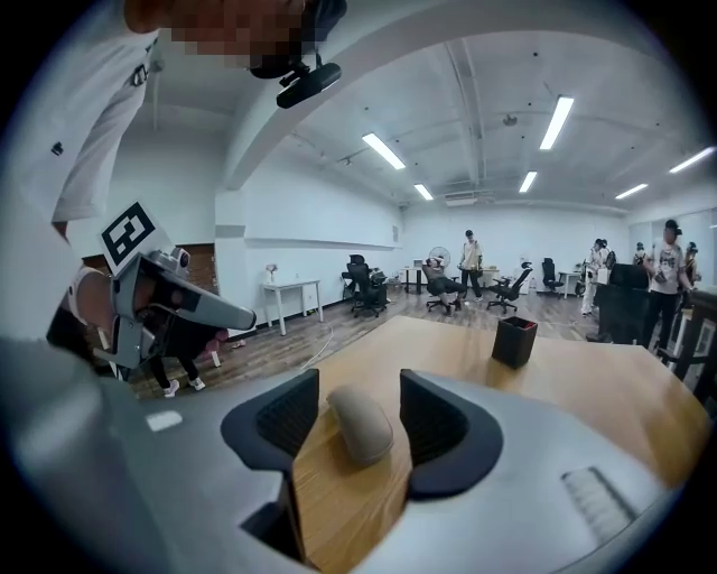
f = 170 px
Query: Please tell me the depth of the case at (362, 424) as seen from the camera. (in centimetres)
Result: 22.3cm
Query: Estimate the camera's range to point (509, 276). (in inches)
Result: 175.6in
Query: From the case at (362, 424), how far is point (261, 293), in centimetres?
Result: 301.8cm
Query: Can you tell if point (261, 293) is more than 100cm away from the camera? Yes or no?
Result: yes
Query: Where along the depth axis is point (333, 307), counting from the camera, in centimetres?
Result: 400.1cm
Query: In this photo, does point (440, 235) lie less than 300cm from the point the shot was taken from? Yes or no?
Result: no
